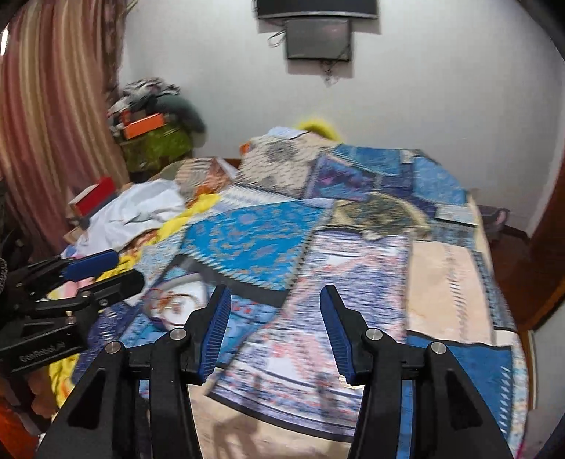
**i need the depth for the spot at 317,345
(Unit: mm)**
211 millimetres

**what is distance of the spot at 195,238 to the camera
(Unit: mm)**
382 millimetres

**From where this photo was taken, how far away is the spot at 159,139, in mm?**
1345 millimetres

